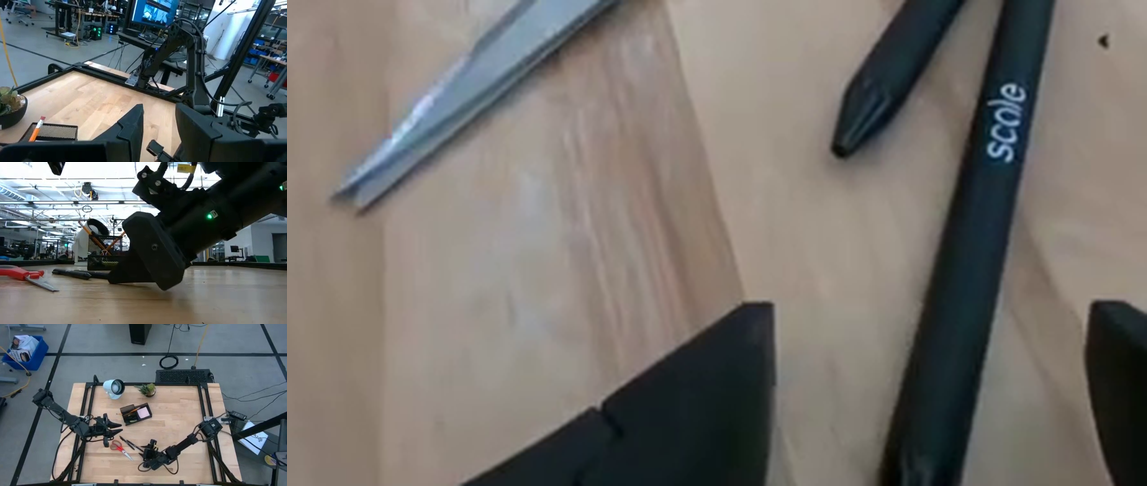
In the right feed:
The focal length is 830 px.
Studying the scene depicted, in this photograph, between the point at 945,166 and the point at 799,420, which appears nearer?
the point at 799,420

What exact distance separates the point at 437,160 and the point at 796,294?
5.7 centimetres

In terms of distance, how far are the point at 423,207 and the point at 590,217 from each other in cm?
2.3

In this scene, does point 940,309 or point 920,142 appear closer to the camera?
point 940,309

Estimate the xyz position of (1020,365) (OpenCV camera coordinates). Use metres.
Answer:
(0.042, 0.017, 0.112)

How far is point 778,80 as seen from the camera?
0.470ft

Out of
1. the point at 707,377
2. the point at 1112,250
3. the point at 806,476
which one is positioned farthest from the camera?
the point at 1112,250

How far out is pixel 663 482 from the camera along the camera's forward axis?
0.07 metres

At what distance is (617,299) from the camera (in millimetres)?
117

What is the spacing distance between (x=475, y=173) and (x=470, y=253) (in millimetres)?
14

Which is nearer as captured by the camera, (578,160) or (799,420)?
(799,420)

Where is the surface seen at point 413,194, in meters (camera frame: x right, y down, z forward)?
(-0.043, -0.007, 0.127)

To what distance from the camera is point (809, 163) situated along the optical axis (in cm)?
13.2

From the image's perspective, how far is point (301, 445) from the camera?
4.16 inches

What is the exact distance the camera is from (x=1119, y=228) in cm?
12.7

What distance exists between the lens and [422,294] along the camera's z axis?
0.12m

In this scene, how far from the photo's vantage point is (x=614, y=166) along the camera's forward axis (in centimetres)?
13.1

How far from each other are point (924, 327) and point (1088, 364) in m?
0.02

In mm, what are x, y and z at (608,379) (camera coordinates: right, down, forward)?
(-13, 17, 111)

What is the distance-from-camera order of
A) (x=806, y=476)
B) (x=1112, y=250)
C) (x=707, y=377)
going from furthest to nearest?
(x=1112, y=250)
(x=806, y=476)
(x=707, y=377)

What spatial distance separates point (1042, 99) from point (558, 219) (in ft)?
0.28

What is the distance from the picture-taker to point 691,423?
0.240 ft
